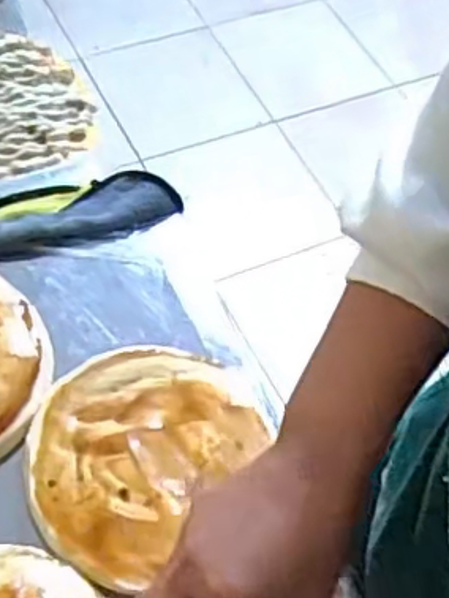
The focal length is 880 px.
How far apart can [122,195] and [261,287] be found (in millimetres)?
1066

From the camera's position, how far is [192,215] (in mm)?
1812

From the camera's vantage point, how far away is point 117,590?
1.572 ft

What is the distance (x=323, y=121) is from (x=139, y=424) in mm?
1494

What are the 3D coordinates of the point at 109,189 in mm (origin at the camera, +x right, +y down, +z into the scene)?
(-82, -79, 626)

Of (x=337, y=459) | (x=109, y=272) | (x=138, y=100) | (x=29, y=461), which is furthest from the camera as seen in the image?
(x=138, y=100)

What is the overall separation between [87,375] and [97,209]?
0.452ft

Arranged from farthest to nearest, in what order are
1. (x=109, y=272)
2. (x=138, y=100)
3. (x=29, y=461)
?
(x=138, y=100) > (x=109, y=272) > (x=29, y=461)

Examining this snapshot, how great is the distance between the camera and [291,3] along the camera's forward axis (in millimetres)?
2130

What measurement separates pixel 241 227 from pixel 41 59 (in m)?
1.075

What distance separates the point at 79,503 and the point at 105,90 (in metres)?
1.474

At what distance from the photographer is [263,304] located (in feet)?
5.532

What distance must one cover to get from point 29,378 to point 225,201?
1.340 metres

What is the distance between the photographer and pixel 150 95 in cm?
186.2

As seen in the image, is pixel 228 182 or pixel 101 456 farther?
pixel 228 182

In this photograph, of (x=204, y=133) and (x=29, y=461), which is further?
(x=204, y=133)

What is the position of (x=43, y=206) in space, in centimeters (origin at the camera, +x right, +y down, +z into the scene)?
(-13.5, -6.9, 65.0)

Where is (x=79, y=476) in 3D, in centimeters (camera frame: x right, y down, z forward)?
(-8.3, 10.2, 50.3)

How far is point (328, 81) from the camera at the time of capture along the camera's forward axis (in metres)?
2.014

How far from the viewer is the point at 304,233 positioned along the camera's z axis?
1855 millimetres

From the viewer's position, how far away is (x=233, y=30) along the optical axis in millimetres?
2043

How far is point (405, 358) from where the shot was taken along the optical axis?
419 millimetres

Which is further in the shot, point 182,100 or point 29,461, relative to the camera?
point 182,100
